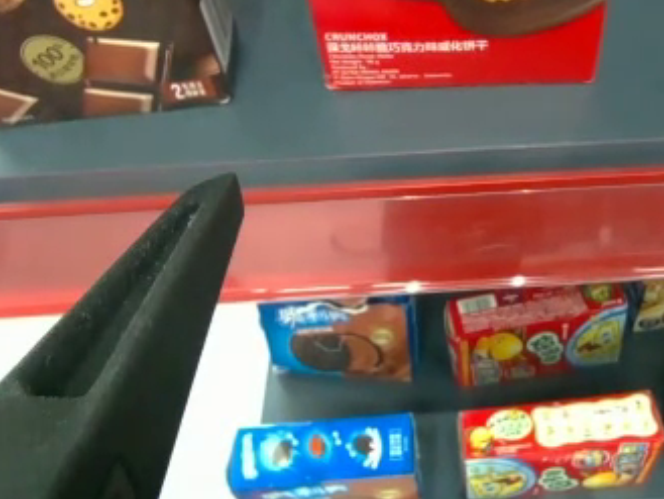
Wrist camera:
Between the point at [299, 33] and the point at [334, 164], the greater distance from the camera belongs to the point at [299, 33].
Measured from the camera, the point at [596, 247] is 197 mm away.
The point at [41, 493] appears at a camera distance of 74 mm.
Between the point at [515, 445] and the point at [418, 85], the one lying at greater depth is the point at [515, 445].
The range from the camera to the point at [598, 118] is 198 mm.
The straight-line distance between the point at [41, 493] and the point at [596, 247] is 169 mm.
